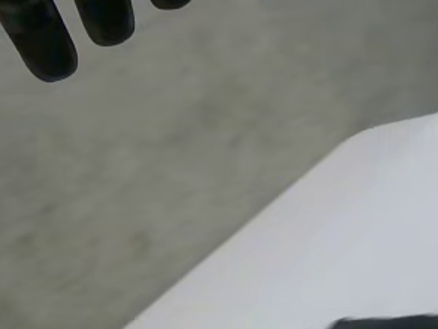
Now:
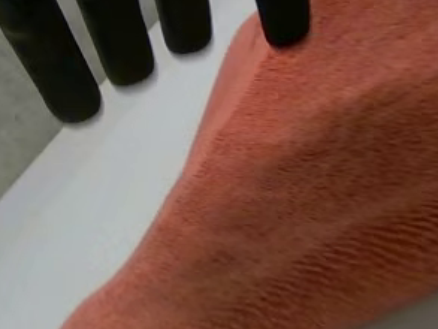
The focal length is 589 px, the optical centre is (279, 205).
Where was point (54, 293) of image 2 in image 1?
out of view
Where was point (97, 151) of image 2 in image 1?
out of view
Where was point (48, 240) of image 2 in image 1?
out of view
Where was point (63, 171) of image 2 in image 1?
out of view
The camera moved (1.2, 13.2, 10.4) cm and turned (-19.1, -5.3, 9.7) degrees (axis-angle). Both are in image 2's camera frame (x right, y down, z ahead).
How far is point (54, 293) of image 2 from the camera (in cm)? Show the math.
Match in image 1: out of view, so can't triangulate
Estimated depth ~ 29.5 cm
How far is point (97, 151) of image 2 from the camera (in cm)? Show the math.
Match in image 1: out of view, so can't triangulate
Estimated depth ~ 42.4 cm
